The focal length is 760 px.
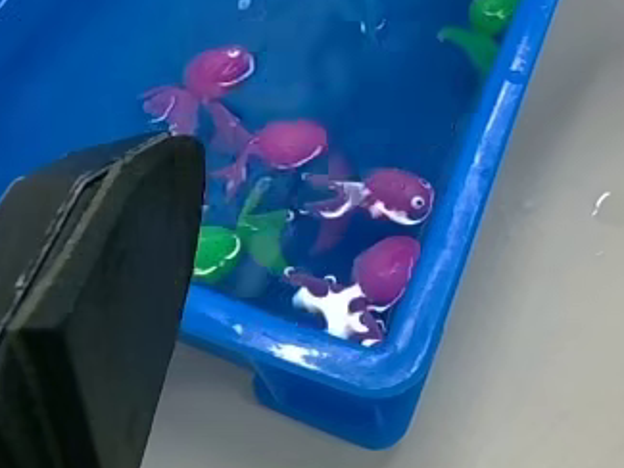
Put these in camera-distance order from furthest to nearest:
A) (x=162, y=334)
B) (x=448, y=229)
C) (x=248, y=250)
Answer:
(x=248, y=250) → (x=448, y=229) → (x=162, y=334)

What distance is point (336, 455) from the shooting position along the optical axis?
213mm

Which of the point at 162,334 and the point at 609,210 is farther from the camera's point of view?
the point at 609,210

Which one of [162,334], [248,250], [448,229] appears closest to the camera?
[162,334]

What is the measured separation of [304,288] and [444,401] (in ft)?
0.169

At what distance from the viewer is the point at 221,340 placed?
16.9 cm

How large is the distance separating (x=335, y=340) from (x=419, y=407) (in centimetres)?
6.3

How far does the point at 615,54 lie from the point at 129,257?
24.5 cm

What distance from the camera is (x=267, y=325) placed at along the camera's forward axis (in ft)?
0.554

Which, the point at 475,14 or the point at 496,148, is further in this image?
the point at 475,14

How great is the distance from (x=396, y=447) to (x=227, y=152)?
10.3 centimetres

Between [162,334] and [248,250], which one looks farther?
[248,250]

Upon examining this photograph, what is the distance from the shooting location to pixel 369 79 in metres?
0.254

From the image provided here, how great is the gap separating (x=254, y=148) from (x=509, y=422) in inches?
4.45

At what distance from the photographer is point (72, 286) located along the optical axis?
0.065 metres

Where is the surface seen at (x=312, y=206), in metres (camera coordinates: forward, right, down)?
(0.233, 0.000, -0.009)

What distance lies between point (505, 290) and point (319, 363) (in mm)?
88

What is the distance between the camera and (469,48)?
10.15 inches

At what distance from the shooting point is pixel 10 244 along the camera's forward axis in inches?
2.71

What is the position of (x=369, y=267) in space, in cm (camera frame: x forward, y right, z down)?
(22.0, 1.7, 1.0)

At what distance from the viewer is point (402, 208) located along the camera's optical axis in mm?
231

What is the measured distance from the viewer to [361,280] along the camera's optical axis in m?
0.221

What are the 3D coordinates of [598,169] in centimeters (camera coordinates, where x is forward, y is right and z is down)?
(24.7, 9.7, -2.2)
